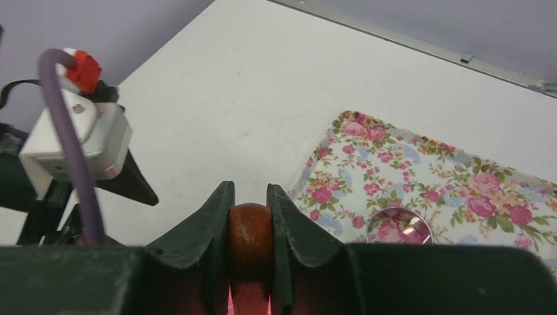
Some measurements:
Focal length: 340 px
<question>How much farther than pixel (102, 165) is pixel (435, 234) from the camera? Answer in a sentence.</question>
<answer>My estimate is 22.4 centimetres.</answer>
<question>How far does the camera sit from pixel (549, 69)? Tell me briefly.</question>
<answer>Maybe 50.6 centimetres.</answer>
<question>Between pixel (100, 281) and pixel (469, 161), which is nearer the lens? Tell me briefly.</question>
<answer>Pixel (100, 281), I think.</answer>
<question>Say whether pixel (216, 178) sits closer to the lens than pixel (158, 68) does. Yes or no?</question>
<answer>Yes.</answer>
